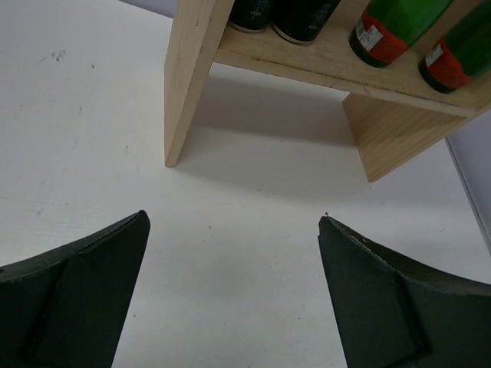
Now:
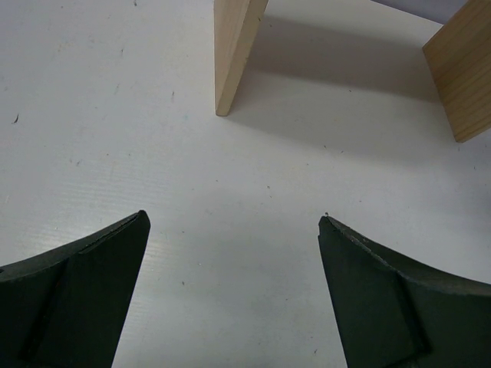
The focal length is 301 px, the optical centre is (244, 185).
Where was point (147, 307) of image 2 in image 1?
hidden
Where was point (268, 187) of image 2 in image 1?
[210, 227]
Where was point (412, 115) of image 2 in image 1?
[333, 160]
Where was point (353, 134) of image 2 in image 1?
[283, 178]
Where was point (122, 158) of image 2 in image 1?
[80, 207]
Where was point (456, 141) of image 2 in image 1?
[368, 181]
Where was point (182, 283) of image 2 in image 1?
[134, 315]
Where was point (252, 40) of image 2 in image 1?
[191, 114]
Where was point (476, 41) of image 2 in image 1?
[376, 103]
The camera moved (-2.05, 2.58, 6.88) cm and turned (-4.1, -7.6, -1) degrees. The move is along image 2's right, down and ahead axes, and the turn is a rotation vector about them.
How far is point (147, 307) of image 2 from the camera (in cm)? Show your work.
Match in image 1: hidden, so can't triangulate
Estimated depth ~ 27.6 cm
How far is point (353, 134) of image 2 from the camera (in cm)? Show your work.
Match in image 1: (283, 178)
Lens distortion: small
Corrected for the turn = (283, 178) rotated by (4.1, 7.6, 1) degrees = (325, 157)
Parallax in x = 325 - 353 = -28 px
Pixels from centre = 325 - 244 = 81 px
Depth = (focal length * move right - pixels from centre * move ahead) / parallax = (301 * (-2.05) - 81 * 6.88) / (-28) = (-617.05 - 557.28) / (-28) = -1174.33 / (-28) = 41.9 cm
